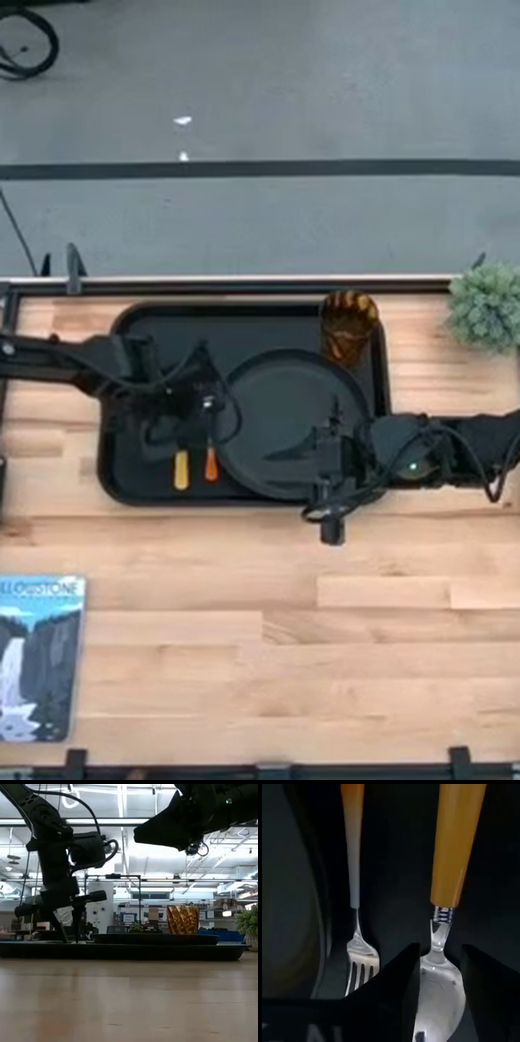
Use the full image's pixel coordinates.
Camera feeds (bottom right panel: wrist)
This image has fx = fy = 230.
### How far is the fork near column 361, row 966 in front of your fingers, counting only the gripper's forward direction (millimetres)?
25 millimetres

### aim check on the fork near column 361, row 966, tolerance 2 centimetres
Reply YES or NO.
NO

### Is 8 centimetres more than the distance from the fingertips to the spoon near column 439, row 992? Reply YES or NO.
YES

